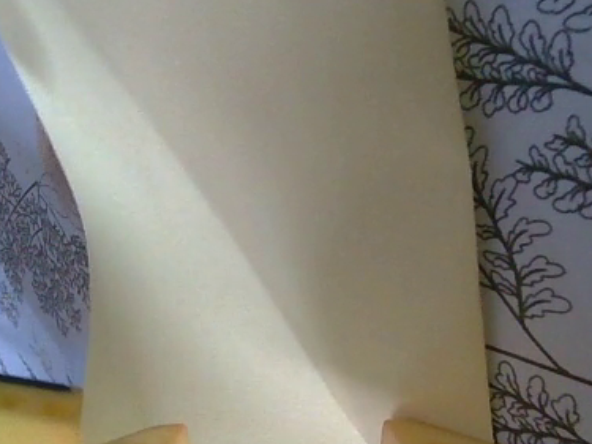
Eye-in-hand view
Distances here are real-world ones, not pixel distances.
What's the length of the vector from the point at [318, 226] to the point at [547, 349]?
approximately 0.036 metres

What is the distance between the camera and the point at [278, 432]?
approximately 0.115 metres

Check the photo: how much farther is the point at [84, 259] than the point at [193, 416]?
approximately 0.022 metres

